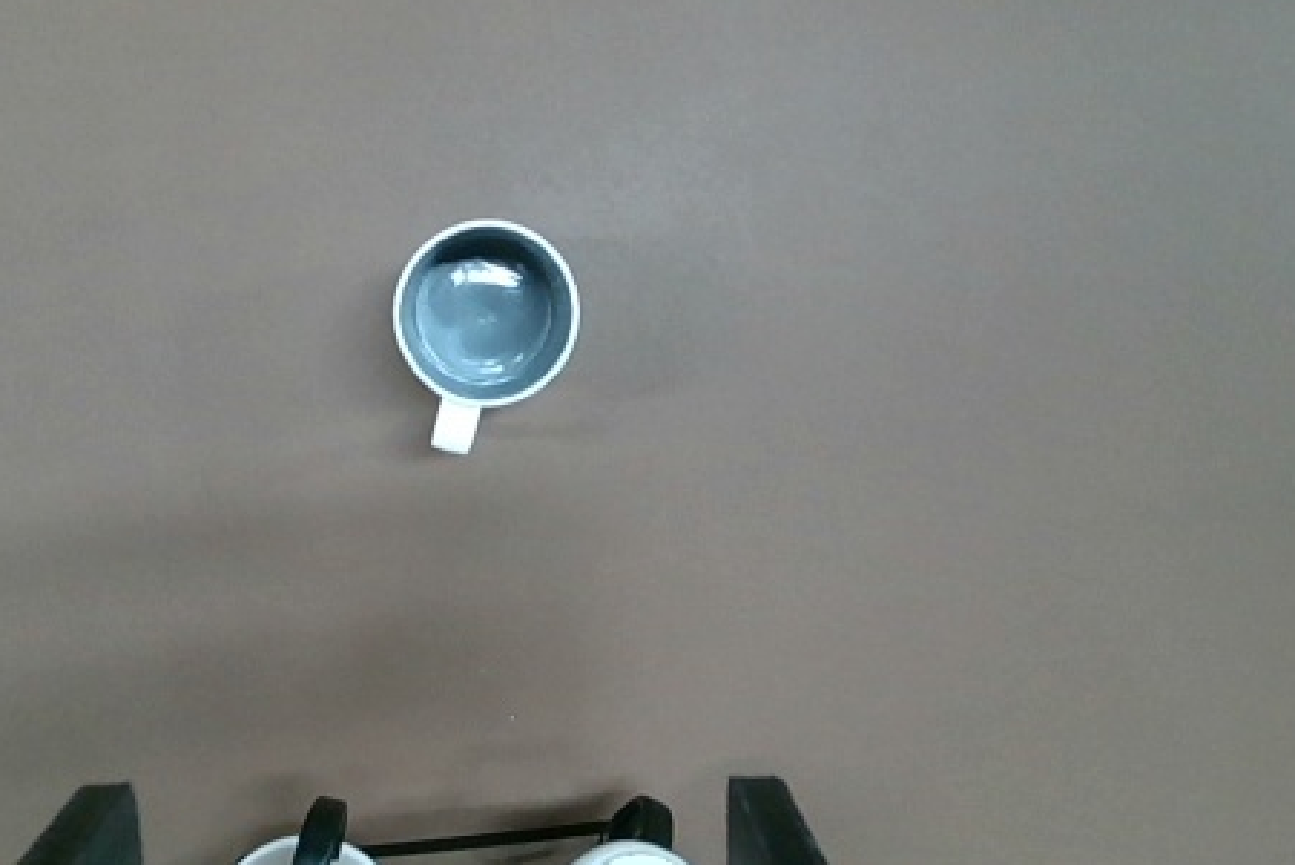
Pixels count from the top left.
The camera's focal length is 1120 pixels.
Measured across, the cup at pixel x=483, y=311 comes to 8.3 centimeters.
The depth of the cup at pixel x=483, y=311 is 52.9 centimeters.
